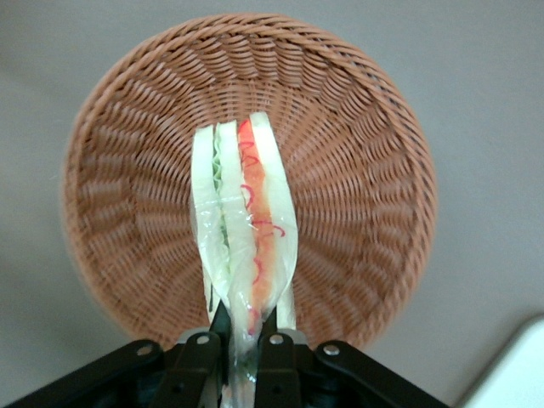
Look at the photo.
camera range to pixel <394, 100>	9 inches
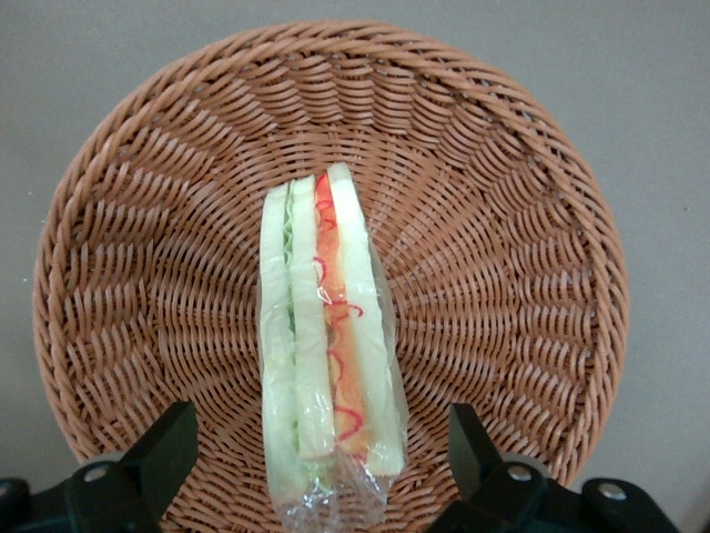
camera range to pixel <262, 290>	7 inches
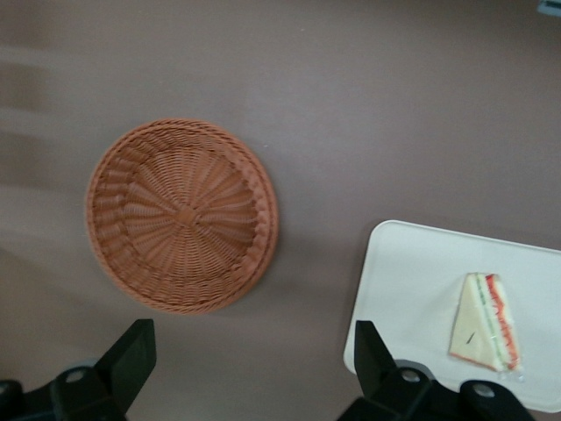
camera range to pixel <171, 384>	23 inches
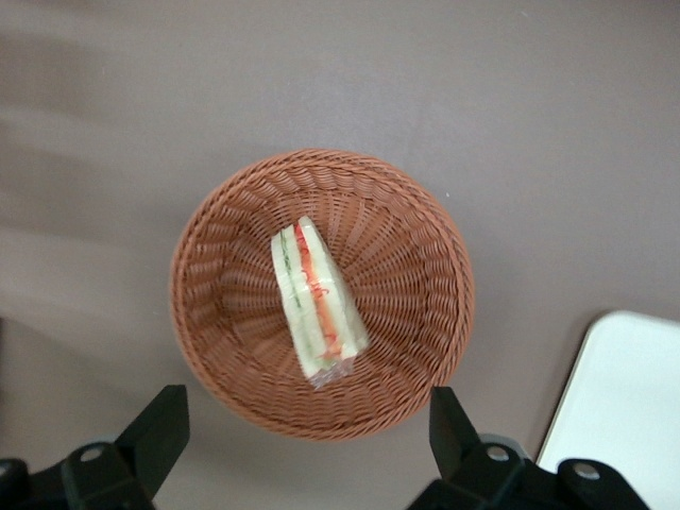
camera range to pixel <388, 268>	17 inches
